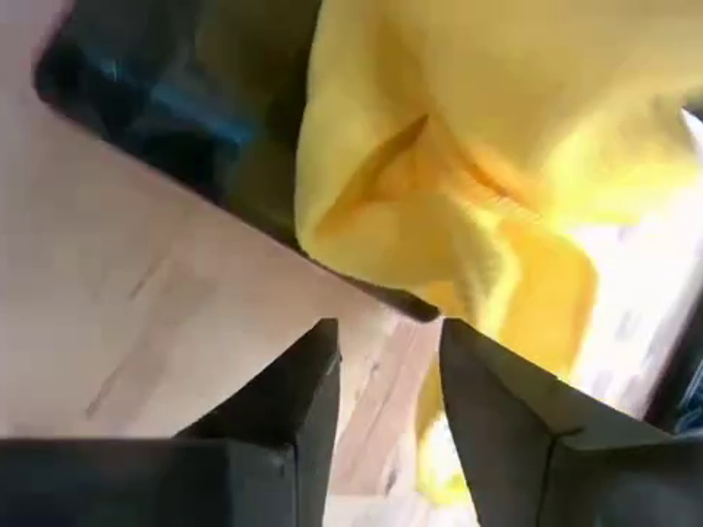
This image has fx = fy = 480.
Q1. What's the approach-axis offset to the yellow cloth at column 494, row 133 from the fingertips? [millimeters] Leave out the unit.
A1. 25

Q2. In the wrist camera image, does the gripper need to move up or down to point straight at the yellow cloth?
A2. up

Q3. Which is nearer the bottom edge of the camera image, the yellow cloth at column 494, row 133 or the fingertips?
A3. the fingertips

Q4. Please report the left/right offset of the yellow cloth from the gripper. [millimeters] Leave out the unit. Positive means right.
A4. +23

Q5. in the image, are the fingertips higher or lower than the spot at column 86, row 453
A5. higher

